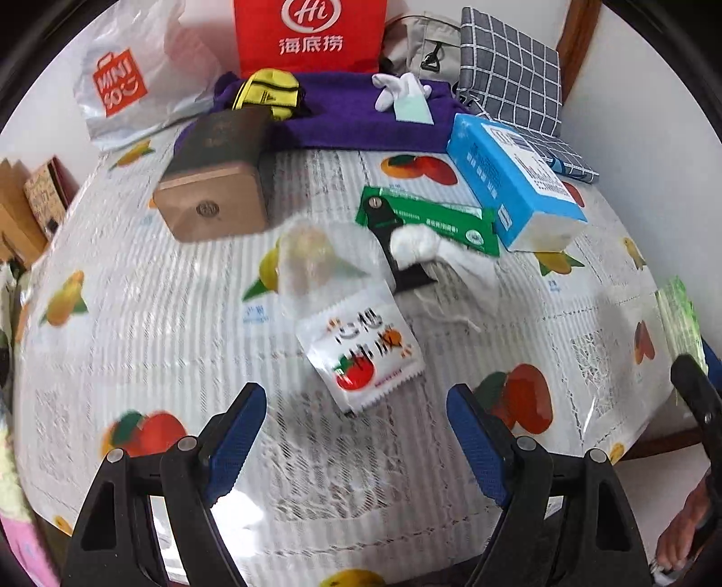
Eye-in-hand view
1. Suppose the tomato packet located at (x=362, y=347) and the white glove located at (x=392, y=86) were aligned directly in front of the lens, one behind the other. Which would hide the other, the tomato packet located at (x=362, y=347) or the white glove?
the tomato packet
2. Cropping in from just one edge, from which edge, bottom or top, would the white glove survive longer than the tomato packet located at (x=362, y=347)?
bottom
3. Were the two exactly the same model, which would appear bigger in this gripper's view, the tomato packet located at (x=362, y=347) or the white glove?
the tomato packet
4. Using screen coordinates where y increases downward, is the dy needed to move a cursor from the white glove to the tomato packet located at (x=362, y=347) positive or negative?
positive
